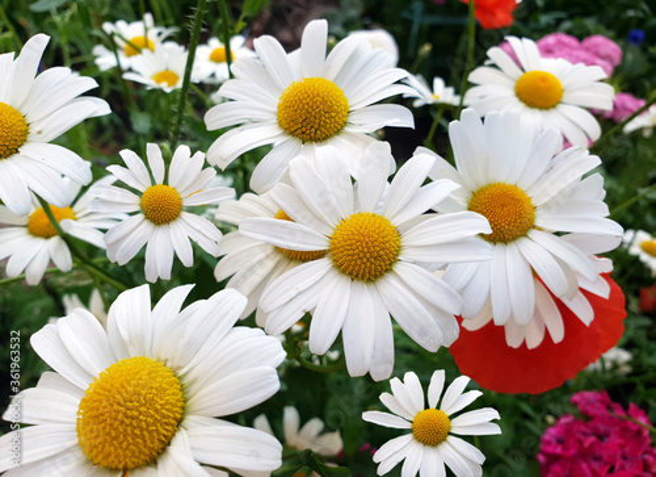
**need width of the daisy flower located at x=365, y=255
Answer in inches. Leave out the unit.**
2.4

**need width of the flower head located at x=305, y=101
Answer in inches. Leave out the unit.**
2.3

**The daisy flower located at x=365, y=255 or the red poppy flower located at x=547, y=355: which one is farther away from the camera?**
red poppy flower

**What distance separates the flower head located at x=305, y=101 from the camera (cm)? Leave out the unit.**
23.5

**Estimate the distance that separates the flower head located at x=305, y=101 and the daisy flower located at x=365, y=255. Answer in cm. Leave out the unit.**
5.2

